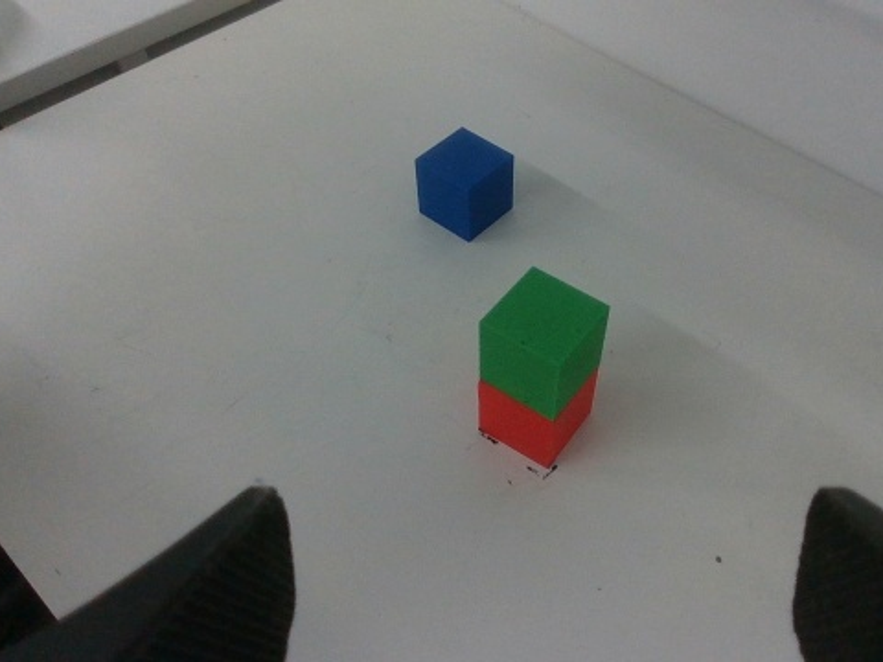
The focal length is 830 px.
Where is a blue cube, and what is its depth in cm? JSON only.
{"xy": [466, 166], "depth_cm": 58.2}
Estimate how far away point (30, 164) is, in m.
0.644
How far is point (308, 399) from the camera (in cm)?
51.5
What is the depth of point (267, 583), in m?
0.107
